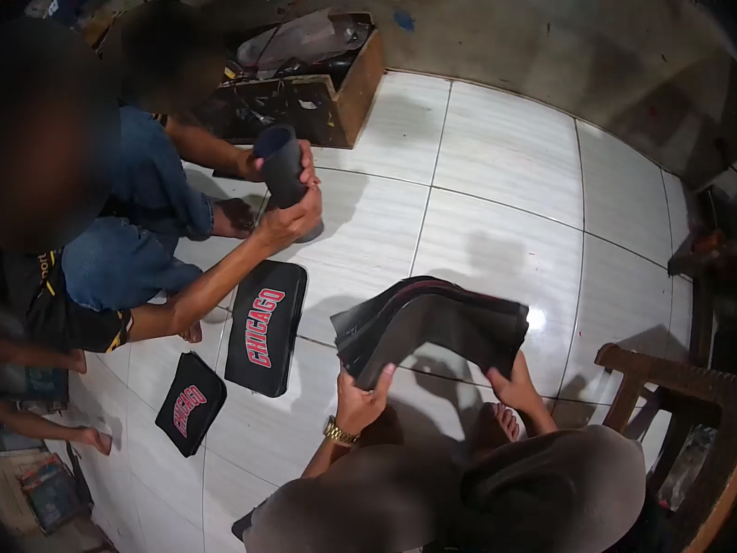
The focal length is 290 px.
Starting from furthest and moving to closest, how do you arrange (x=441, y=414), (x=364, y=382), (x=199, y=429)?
(x=199, y=429) → (x=441, y=414) → (x=364, y=382)

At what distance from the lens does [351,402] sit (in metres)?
0.371

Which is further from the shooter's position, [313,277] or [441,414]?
[313,277]

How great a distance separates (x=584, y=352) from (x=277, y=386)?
699mm

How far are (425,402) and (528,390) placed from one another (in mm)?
236

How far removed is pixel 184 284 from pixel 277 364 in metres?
0.270

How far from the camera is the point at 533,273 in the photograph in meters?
0.547

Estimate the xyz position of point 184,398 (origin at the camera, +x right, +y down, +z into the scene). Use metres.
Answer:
(-0.486, 0.320, 0.586)

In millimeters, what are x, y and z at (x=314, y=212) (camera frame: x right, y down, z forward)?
(-94, -111, 482)

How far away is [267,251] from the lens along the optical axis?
0.514m

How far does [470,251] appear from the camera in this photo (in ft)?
1.865

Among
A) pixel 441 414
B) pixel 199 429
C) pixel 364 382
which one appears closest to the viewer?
pixel 364 382

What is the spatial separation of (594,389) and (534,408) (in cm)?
31.3

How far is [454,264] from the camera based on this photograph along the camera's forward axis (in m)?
0.567

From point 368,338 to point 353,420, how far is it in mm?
129

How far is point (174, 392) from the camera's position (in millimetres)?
593

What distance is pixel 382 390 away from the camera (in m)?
0.381

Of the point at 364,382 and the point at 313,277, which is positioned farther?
the point at 313,277

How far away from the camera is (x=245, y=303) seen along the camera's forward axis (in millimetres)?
600

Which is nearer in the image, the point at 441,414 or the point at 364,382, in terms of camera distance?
the point at 364,382

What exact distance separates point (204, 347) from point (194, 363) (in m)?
0.051

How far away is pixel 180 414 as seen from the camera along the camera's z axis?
583 mm

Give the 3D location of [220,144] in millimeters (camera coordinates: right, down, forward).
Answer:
(-268, -240, 425)
